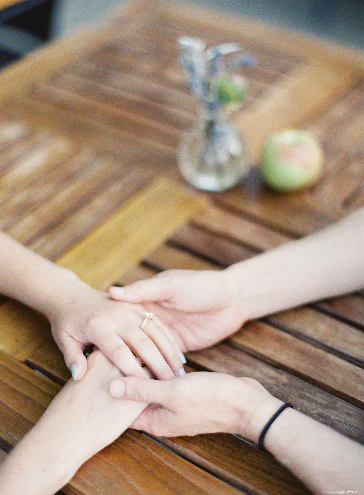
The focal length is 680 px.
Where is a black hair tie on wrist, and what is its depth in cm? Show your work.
Position in the image: (269, 424)
Edges: (257, 445), (286, 402)
Apparent size = sqrt((286 - 257)^2 + (445 - 402)^2) = 52 px
True size ≈ 4.7 cm
Depth = focal length * true size / apparent size = 680 * 4.7 / 52 = 61.5 cm
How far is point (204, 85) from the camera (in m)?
0.813
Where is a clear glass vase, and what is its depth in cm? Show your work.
Position in the image: (213, 153)
Edges: (210, 112), (216, 190)
Apparent size = sqrt((216 - 210)^2 + (190 - 112)^2) = 78 px
True size ≈ 10.0 cm
Depth = focal length * true size / apparent size = 680 * 10.0 / 78 = 87.2 cm
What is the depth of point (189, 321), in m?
0.700
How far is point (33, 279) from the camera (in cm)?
70.3
